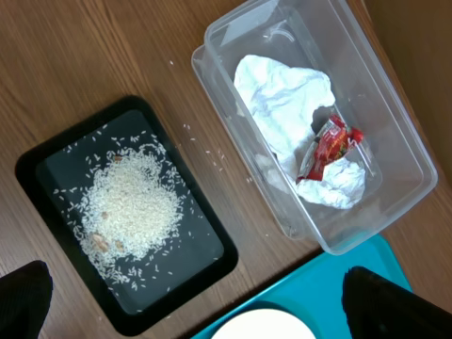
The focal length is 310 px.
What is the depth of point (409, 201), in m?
0.382
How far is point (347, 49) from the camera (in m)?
0.407
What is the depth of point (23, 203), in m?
0.402
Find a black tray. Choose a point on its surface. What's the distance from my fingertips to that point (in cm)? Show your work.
Where the fingertips would meet: at (196, 279), depth ≈ 9.5 cm
Black tray: at (52, 168), depth ≈ 40.8 cm
Forward = object depth - fingertip depth = 40.8 - 9.5 = 31.3 cm
Right of the fingertips ≈ -19.7 cm
Down from the fingertips ≈ -3.8 cm
Distance = sqrt(forward^2 + right^2 + down^2) = sqrt(31.3^2 + (-19.7)^2 + (-3.8)^2) = 37.2 cm
